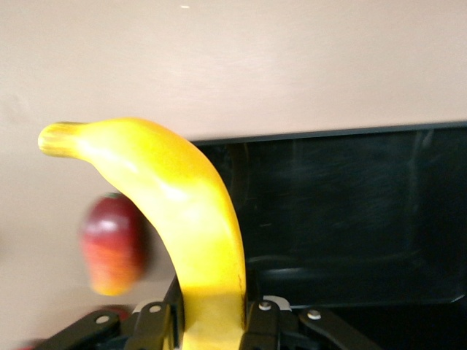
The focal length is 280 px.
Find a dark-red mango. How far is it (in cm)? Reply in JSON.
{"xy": [112, 244], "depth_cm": 28.4}
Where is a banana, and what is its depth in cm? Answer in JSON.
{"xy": [185, 219], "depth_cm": 11.0}
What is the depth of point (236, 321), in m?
0.127
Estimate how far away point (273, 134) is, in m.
0.302
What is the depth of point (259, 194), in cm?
31.9
